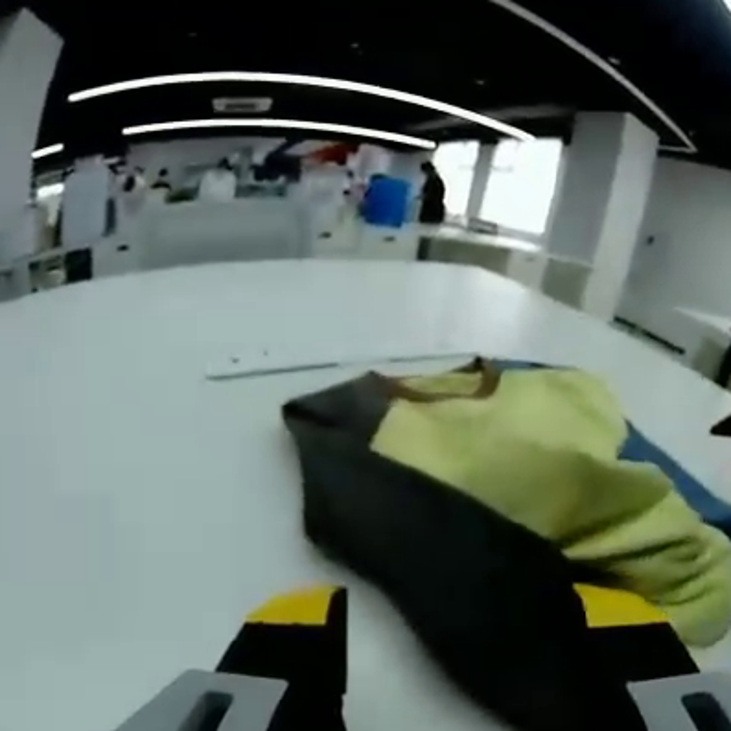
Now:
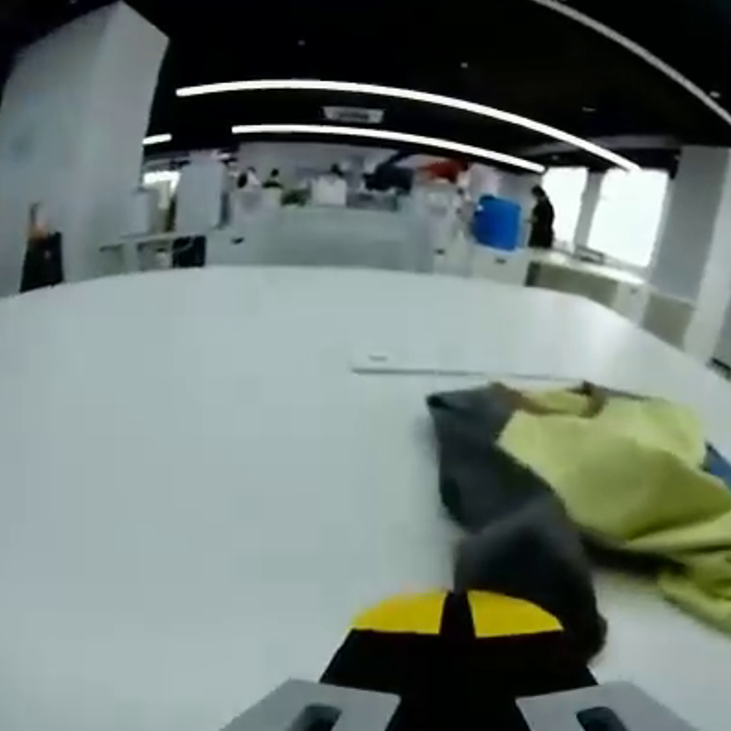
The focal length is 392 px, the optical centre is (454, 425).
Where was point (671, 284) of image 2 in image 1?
[568, 248]
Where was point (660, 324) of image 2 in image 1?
[557, 288]
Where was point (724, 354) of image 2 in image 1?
[626, 311]
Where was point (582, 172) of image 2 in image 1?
[474, 145]
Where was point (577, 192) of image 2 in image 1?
[468, 165]
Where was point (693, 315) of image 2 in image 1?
[592, 276]
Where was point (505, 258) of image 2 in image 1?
[394, 235]
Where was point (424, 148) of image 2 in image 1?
[313, 133]
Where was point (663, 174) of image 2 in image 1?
[558, 141]
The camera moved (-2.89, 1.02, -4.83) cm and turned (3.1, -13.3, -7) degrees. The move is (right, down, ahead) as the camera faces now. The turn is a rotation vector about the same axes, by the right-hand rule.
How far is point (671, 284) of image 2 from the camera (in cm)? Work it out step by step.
Match in image 1: (568, 248)
Lens distortion: too large to triangulate
Estimated depth ≈ 365.5 cm
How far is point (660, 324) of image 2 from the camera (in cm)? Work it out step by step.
Match in image 1: (557, 288)
Lens distortion: too large to triangulate
Estimated depth ≈ 363.3 cm
